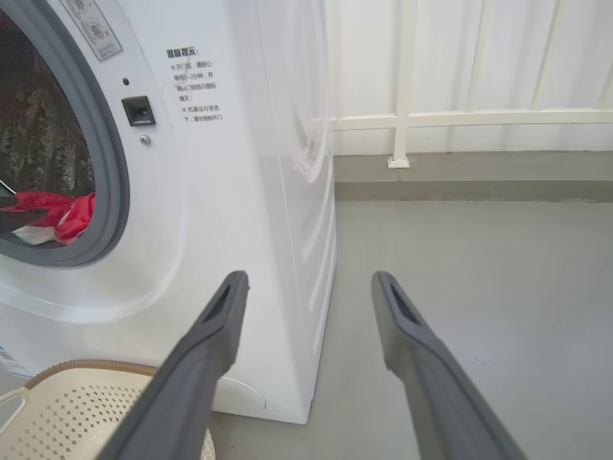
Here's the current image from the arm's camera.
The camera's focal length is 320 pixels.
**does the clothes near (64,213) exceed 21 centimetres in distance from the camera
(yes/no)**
yes

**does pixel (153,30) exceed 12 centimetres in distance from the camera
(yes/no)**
yes

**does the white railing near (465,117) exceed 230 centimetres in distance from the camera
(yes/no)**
no

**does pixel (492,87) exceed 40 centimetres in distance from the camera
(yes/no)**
yes

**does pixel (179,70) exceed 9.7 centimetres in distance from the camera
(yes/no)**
yes

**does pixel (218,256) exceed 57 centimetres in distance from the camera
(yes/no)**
no

